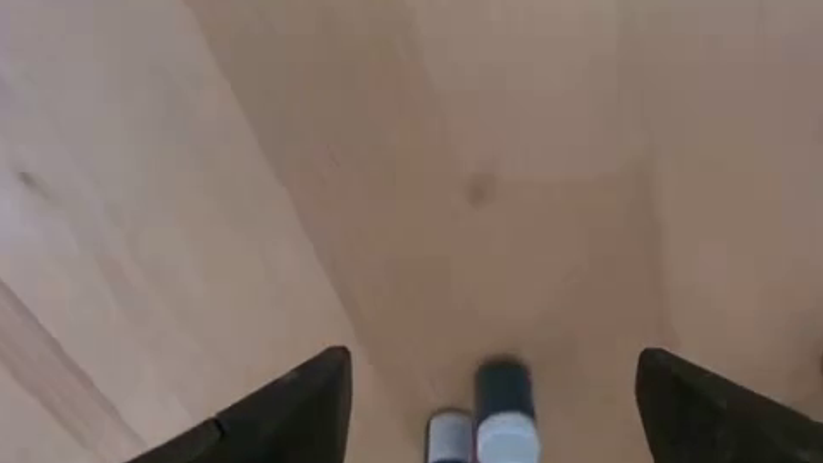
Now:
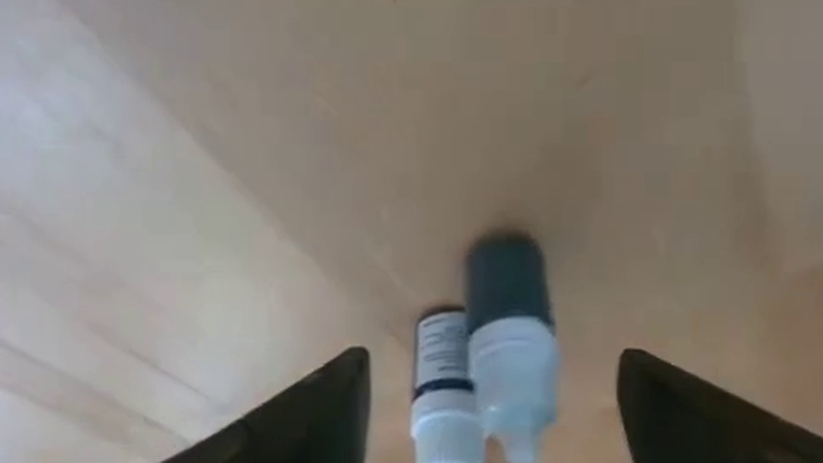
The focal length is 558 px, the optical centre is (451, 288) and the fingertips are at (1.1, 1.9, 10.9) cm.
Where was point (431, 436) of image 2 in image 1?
out of view
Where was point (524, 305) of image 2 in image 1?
[518, 407]
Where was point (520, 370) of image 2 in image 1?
[515, 452]
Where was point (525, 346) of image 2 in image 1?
[519, 435]
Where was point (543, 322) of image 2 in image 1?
[531, 422]
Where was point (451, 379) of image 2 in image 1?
[457, 459]
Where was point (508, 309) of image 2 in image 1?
[507, 408]
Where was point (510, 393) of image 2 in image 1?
[509, 462]
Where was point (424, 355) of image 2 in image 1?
[435, 441]
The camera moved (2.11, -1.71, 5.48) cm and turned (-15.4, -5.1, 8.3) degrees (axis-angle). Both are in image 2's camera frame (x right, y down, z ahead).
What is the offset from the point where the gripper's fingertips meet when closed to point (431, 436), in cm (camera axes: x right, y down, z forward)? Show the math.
Same point in image 1: out of view, so can't triangulate
Depth ≈ 11.8 cm
Right of the camera = (x - centre x) · depth / focal length = (431 - 451) · 11.8 / 558 = -0.4 cm
Down from the camera = (y - centre y) · depth / focal length = (436 - 288) · 11.8 / 558 = 3.1 cm
From the fingertips = (right, down, depth) - fingertips = (-0.4, 3.1, 11.8) - (1.1, 1.9, 10.9) = (-1.5, 1.2, 0.9) cm
Between the fingers? maybe
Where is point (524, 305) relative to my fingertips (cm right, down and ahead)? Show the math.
Same point in image 1: (518, 407)
Lens distortion: small
Without the rotation = (518, 407) rotated by (15.4, 5.1, -8.3) degrees = (573, 242)
Disparity in y = 242 - 305 = -63 px
Pixels from centre = 242 - 288 = -46 px
Depth = (focal length · move down - pixels from centre · move ahead) / disparity = (558 · (-1.71) - (-46) · 5.48) / (-63) = (-954.18 - (-252.08)) / (-63) = -702.1 / (-63) = 11.1 cm
Right of the camera = (x - centre x) · depth / focal length = (524 - 451) · 11.1 / 558 = 1.5 cm
Down from the camera = (y - centre y) · depth / focal length = (305 - 288) · 11.1 / 558 = 0.3 cm
From the fingertips = (right, down, depth) - fingertips = (1.5, 0.3, 11.1) - (1.1, 1.9, 10.9) = (0.4, -1.6, 0.2) cm
Between the fingers? maybe
